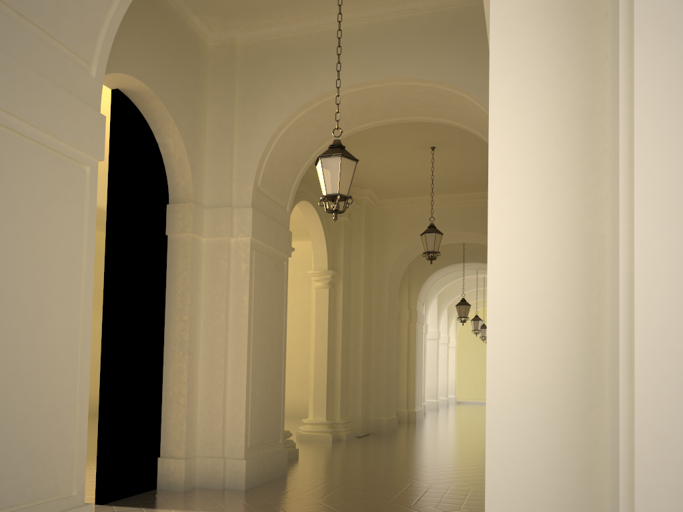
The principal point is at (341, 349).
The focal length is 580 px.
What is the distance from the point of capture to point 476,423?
21258mm

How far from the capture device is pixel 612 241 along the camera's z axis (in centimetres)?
259

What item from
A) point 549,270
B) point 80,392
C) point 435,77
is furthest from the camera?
point 435,77

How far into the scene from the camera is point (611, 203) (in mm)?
2640

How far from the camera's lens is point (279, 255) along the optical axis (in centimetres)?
931

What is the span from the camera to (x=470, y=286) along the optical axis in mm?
29149

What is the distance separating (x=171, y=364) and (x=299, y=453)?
4.56 meters

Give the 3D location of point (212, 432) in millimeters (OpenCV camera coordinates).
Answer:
(-1826, 1178, 8266)

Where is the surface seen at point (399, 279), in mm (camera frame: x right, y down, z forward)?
(1768, -2126, 17691)

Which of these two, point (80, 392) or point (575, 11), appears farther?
point (80, 392)

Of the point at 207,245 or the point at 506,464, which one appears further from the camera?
the point at 207,245

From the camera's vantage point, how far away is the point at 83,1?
4992 millimetres

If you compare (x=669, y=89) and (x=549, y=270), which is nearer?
(x=669, y=89)

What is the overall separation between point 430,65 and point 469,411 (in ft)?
75.1

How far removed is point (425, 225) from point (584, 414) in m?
14.0

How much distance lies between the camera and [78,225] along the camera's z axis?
516 centimetres

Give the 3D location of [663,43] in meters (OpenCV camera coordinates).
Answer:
(1.30, -1.23, 2.35)

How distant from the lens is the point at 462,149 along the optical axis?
41.6 feet

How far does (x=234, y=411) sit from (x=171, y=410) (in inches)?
34.2

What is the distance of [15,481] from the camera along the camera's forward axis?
14.9 ft

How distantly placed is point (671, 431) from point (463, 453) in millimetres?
10564

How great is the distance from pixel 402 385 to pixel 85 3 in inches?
661

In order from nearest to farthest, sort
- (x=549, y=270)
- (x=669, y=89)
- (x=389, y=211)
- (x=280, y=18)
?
(x=669, y=89) < (x=549, y=270) < (x=280, y=18) < (x=389, y=211)
